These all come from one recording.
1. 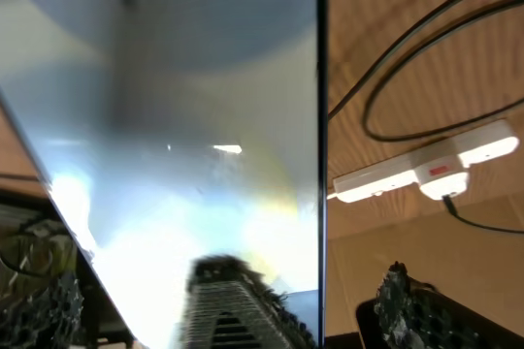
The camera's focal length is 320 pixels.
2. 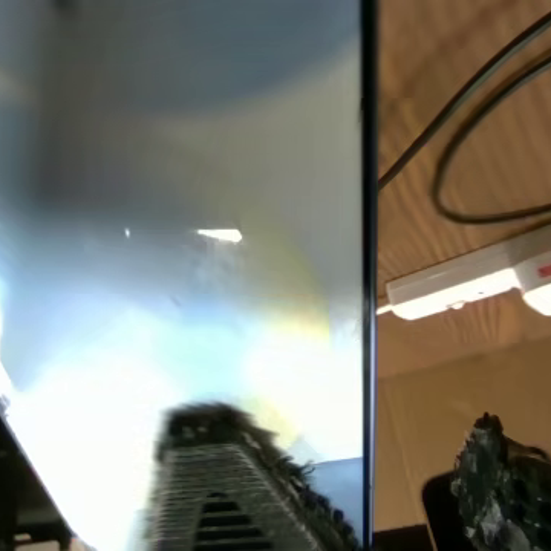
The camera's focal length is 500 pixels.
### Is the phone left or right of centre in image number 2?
left

